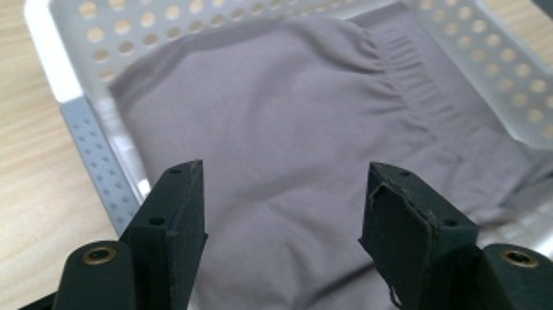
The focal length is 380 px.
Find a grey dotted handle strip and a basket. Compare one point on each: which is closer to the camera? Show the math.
Grey dotted handle strip: pixel (92, 144), depth ≈ 13.8 cm
Basket: pixel (104, 14), depth ≈ 19.0 cm
Depths: 13.8 < 19.0
Closer: grey dotted handle strip
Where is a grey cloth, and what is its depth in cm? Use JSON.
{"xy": [293, 99], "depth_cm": 24.6}
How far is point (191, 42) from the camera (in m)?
0.234
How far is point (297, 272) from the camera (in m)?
0.203
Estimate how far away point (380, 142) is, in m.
0.247
